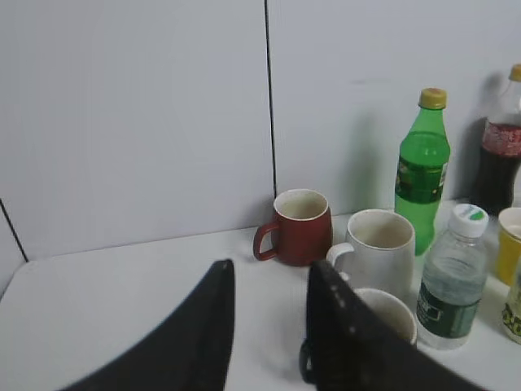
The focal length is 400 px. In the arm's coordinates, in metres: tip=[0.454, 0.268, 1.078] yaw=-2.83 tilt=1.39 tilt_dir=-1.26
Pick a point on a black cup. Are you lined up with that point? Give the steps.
Black cup: pixel (391, 314)
Where the gripper would land if it went straight down: below the picture
Gap right in the picture ≈ 0.125 m
Gap up in the picture ≈ 0.202 m
Picture right, in the arm's axes = (cos(yaw), sin(yaw)) = (cos(-2.83), sin(-2.83)) = (-0.952, -0.307)
Picture up, in the arm's axes = (-sin(yaw), cos(yaw)) = (0.307, -0.952)
Move = gap right × picture right + gap up × picture up = 0.125 × (-0.952, -0.307) + 0.202 × (0.307, -0.952) = (-0.057, -0.231) m
New position = tip + move = (0.454, 0.268) + (-0.057, -0.231) = (0.397, 0.037) m
Distance to move = √((-0.057)² + (-0.231)²) = 0.238 m
Lined up (within 0.02 m)? 0.238 ≥ 0.02, so no
